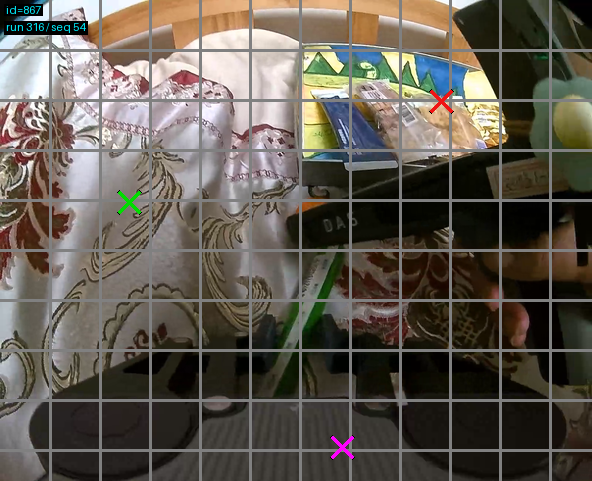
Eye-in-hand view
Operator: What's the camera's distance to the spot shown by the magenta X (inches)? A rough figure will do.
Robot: 2 inches
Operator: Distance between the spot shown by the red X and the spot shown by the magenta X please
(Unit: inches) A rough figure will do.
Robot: 13 inches
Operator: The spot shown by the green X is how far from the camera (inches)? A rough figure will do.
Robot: 6 inches
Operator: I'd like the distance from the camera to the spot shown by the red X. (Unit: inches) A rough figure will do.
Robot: 10 inches
